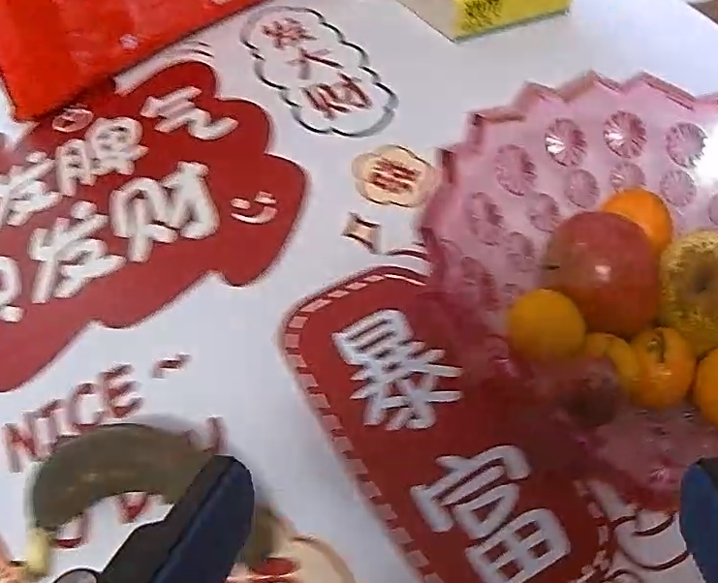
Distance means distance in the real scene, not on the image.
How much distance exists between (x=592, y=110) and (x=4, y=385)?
15.81 inches

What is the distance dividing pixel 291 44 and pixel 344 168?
0.175 metres

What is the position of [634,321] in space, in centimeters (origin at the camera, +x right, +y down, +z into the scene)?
(12.9, 1.4, 26.0)

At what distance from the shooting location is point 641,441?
0.776ft

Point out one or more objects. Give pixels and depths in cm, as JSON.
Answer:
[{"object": "browned banana", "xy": [114, 473], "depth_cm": 26.0}]

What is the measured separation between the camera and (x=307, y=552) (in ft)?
0.845

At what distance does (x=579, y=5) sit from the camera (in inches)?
20.31

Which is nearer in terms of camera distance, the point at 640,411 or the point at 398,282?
the point at 640,411

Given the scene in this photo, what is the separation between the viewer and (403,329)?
0.322 metres

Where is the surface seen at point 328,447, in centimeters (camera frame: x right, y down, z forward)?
(-1.6, 7.6, 28.7)

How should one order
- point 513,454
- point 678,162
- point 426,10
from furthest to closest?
point 426,10
point 678,162
point 513,454

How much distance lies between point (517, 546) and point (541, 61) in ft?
1.262

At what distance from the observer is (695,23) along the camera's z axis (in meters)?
0.501

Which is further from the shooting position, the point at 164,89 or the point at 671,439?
the point at 164,89

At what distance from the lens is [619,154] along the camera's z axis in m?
0.341

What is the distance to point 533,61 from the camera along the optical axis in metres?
0.459

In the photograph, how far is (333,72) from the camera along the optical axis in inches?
18.26

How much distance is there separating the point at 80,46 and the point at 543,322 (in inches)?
17.35
